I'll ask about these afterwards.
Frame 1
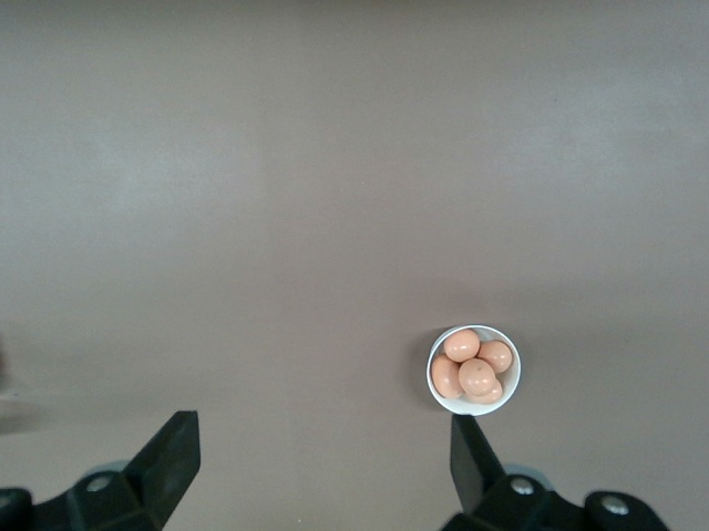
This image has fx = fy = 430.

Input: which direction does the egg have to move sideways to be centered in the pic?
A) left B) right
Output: A)
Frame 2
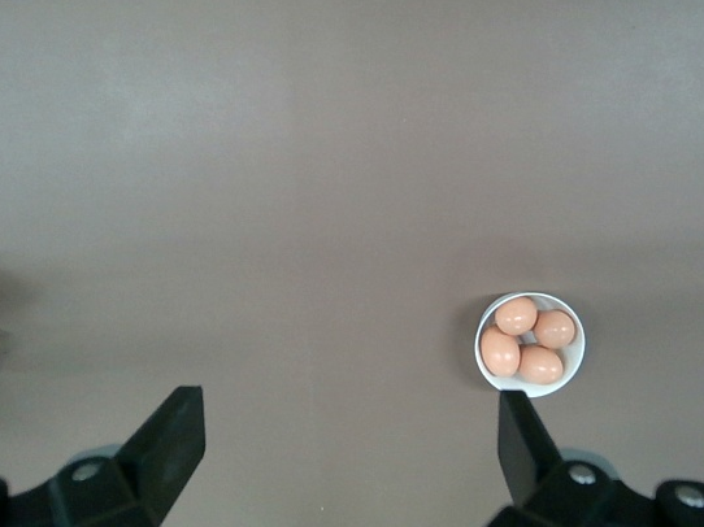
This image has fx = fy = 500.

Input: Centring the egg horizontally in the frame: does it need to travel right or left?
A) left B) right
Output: A)
